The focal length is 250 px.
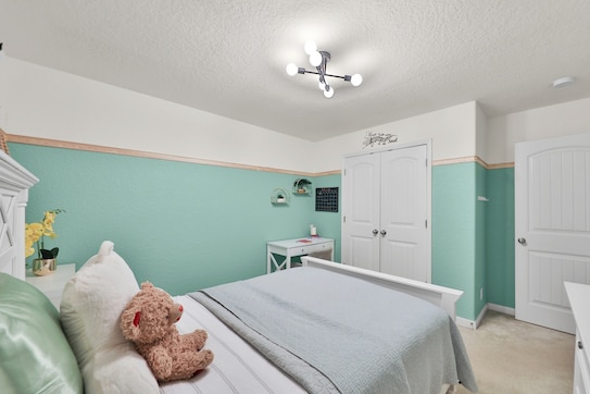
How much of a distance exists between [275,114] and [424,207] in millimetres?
2093

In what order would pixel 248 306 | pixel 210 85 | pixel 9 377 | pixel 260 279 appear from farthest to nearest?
pixel 210 85, pixel 260 279, pixel 248 306, pixel 9 377

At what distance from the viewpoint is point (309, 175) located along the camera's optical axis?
410 cm

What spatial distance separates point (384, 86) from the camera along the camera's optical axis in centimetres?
231

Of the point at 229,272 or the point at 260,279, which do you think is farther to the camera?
the point at 229,272

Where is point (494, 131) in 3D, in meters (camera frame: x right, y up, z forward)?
(2.42, 0.79, 2.91)

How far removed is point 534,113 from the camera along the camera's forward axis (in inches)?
104

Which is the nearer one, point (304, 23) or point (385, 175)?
point (304, 23)

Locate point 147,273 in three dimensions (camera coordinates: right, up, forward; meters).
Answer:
(-1.47, -0.77, 2.54)

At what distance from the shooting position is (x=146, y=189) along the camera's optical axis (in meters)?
2.56

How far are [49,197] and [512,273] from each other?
4.60 meters

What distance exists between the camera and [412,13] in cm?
144

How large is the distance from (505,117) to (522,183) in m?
0.83

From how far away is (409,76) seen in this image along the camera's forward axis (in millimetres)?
2128

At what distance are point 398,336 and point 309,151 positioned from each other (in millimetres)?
3337

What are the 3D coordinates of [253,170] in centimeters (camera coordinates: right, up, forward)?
(-54, 35, 337)

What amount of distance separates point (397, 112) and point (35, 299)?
10.6ft

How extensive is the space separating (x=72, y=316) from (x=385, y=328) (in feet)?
4.15

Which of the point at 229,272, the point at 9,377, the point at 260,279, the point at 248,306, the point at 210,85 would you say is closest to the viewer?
the point at 9,377

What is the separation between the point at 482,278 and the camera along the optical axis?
276cm

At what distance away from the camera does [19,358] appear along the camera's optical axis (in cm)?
57

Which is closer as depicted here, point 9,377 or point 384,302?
point 9,377

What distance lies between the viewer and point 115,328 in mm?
822
